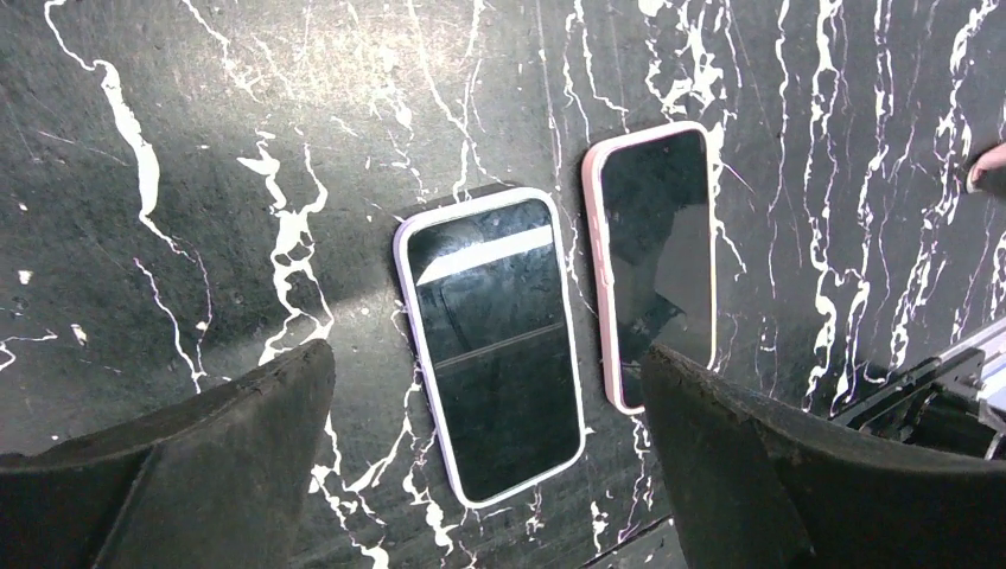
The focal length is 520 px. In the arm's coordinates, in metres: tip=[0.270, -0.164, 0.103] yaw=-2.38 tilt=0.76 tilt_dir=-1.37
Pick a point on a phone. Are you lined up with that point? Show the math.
Phone: pixel (479, 245)
Spot straight below the gripper: (405, 291)
Gap right in the image: about 0.032 m
Gap up in the image: about 0.018 m
Image right, in the arm's axes = (cos(yaw), sin(yaw)) = (cos(-2.38), sin(-2.38)) = (-0.724, -0.690)
Image up, in the arm's axes = (-sin(yaw), cos(yaw)) = (0.690, -0.724)
Move = gap right * image right + gap up * image up = 0.032 * (-0.724, -0.690) + 0.018 * (0.690, -0.724) = (-0.011, -0.035) m
New position = tip + move = (0.270, -0.164) + (-0.011, -0.035) = (0.259, -0.199) m
Distance to move = sqrt((-0.011)^2 + (-0.035)^2) = 0.037 m
Lined up (within 0.02 m)? 0.037 >= 0.02, so no
